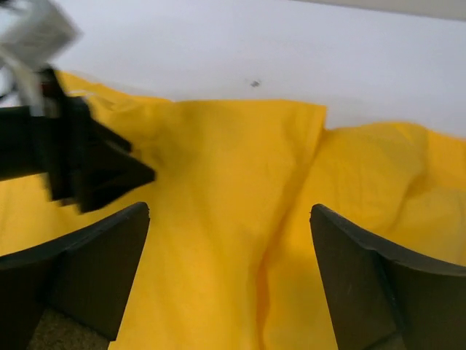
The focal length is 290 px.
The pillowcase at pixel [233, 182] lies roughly 0.125 m from the fingertips.
